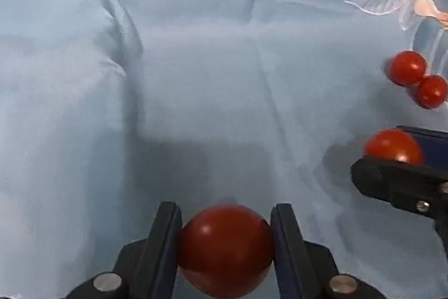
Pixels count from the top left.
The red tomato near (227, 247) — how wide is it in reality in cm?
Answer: 2.9cm wide.
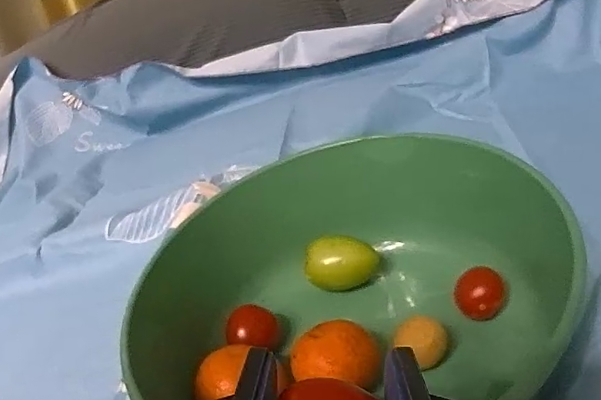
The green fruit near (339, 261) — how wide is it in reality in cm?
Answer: 4.4cm wide.
